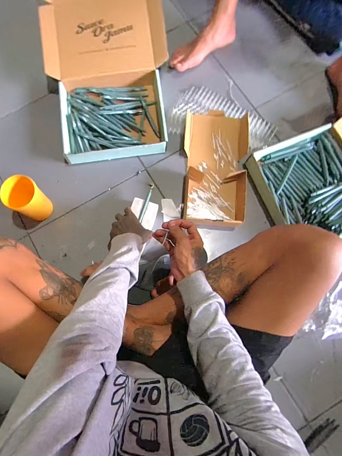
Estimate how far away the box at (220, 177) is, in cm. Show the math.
Endpoints: (217, 111), (214, 227)
Real size ≈ 34.5 cm
Apparent size = √((217 − 214)² + (227 − 111)²) = 116 px
Focal length ≈ 220 px
Distance = focal length × real size / apparent size = 220 × 34.5 / 116 = 65.4 cm
